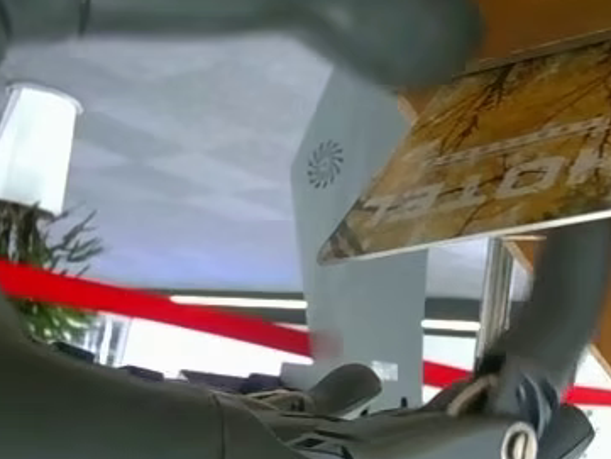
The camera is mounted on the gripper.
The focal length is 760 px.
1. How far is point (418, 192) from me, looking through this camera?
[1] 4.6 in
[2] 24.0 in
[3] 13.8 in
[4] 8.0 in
1
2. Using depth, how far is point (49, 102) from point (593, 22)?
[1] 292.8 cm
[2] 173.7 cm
1
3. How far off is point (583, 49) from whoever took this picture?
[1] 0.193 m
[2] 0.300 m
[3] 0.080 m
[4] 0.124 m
4
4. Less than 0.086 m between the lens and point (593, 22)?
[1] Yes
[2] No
2
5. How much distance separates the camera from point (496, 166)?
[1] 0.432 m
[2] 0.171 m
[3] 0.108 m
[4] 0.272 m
3
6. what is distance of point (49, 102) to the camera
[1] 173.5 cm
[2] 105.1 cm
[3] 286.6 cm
3
